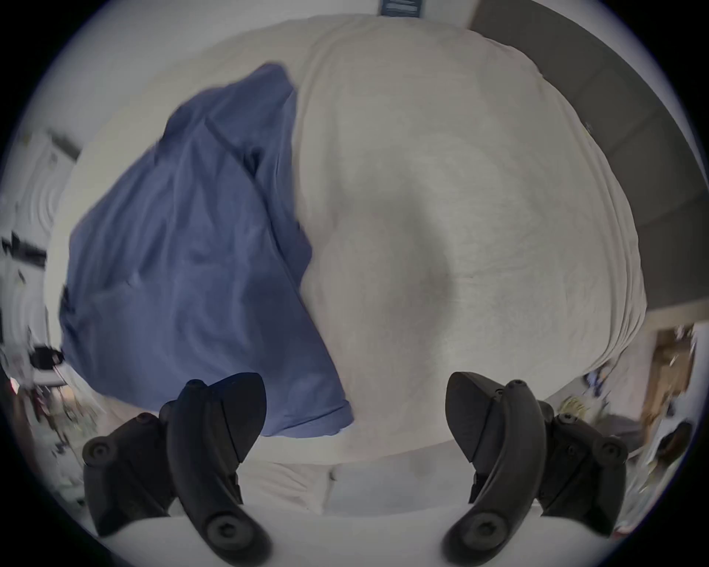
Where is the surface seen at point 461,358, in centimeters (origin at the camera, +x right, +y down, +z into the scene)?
(8.9, 6.2, 15.3)

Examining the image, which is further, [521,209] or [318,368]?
[521,209]

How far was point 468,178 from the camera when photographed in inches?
6.71

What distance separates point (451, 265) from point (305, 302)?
121 mm

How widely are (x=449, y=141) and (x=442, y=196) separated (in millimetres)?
75

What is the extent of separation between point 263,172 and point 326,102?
0.115m

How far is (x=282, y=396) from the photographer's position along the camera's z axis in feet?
0.475

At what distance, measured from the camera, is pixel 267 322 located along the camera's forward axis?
15.3cm

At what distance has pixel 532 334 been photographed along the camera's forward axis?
15.4cm

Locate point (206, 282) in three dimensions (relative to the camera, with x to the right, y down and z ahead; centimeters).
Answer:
(-13.2, -0.1, 15.7)

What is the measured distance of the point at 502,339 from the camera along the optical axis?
15.4 centimetres

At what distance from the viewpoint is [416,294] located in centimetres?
15.9

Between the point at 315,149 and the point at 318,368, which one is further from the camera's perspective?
the point at 315,149

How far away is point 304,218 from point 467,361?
18.1cm

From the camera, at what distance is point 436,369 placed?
0.153m

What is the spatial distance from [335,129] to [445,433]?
308 mm

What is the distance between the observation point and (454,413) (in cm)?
10.5

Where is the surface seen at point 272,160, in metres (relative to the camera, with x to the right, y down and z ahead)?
(-0.078, -0.118, 0.168)

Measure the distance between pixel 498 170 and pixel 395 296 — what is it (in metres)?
0.185

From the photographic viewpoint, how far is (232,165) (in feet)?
0.543

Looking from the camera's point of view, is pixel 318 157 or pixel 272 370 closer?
pixel 272 370
